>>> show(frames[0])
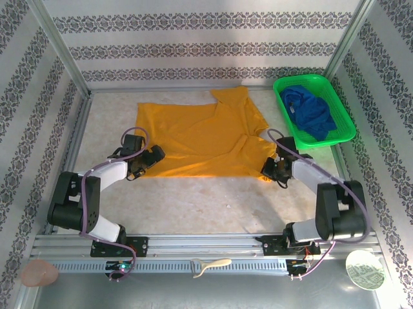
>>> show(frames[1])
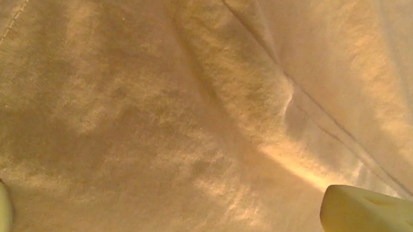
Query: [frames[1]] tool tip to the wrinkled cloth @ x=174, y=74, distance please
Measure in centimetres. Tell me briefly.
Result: Distance from the fingertips to the wrinkled cloth @ x=174, y=74: 4.4 centimeters.
